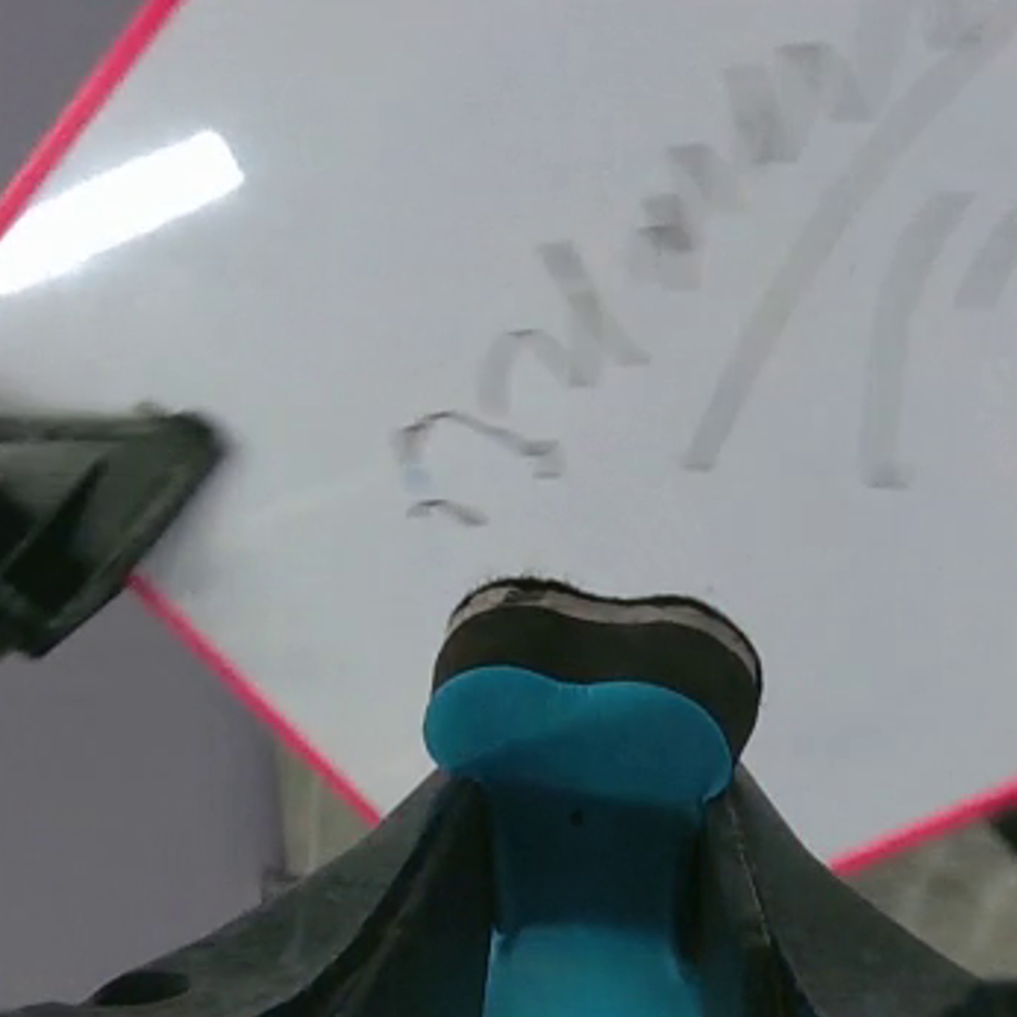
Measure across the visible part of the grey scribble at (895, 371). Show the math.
Actual size ≈ 7.1 cm
Opposite edges: (870, 483), (936, 196)
Size in pixels = sqrt((936 - 870)^2 + (483 - 196)^2) = 294 px
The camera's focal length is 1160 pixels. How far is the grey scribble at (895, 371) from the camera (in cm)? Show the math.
Depth = focal length * actual size / size in pixels = 1160 * 7.1 / 294 = 28.0 cm
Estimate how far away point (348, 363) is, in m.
0.30
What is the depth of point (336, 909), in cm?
9.2
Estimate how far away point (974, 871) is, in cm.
41.4
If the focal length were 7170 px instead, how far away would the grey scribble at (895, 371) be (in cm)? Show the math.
Depth = focal length * actual size / size in pixels = 7170 * 7.1 / 294 = 173.2 cm
